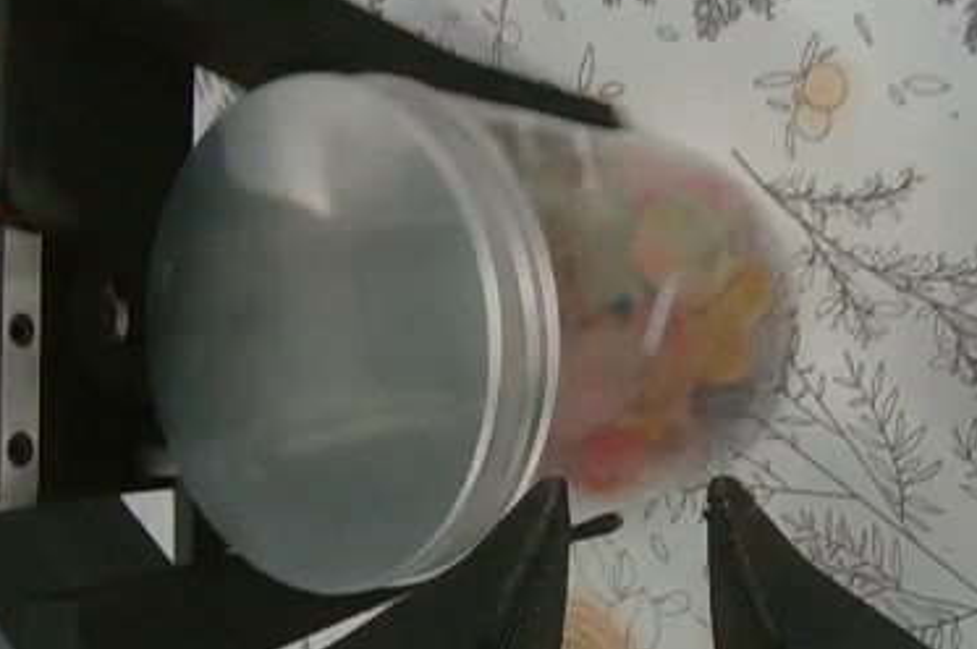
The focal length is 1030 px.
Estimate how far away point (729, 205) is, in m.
0.223
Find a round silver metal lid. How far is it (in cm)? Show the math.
Location: (357, 297)
Edges: (353, 77), (353, 590)
Size in the image = 590 - 77 = 513 px
True size ~ 8.0 cm
Depth = focal length * true size / size in the image = 1030 * 8.0 / 513 = 16.1 cm
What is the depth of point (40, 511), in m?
0.417
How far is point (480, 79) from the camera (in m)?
0.217
